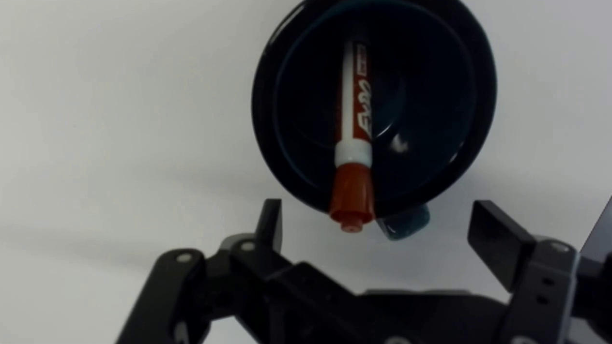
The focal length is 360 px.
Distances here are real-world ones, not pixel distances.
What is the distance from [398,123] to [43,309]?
0.957ft

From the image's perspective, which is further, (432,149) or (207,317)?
(432,149)

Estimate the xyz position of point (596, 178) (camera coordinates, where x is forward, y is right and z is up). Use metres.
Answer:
(0.271, 0.222, -0.005)

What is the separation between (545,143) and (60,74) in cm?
32.7

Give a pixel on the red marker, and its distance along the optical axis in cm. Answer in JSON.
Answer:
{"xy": [353, 152], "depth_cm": 15.5}

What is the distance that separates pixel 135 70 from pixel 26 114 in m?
0.07

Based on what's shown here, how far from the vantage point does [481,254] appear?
15.0cm

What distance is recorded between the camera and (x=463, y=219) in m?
0.27

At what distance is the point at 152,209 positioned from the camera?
0.25 metres

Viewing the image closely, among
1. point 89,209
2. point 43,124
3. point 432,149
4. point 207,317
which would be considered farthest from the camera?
point 89,209

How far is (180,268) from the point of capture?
103 millimetres

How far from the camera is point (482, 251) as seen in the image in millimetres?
148

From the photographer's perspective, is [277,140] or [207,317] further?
[277,140]

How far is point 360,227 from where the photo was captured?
14.4cm

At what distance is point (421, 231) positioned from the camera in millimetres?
273

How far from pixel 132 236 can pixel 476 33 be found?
244mm

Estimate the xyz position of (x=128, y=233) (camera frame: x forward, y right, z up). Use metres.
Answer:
(0.253, -0.126, -0.044)

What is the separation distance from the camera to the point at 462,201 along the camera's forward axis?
0.27 meters
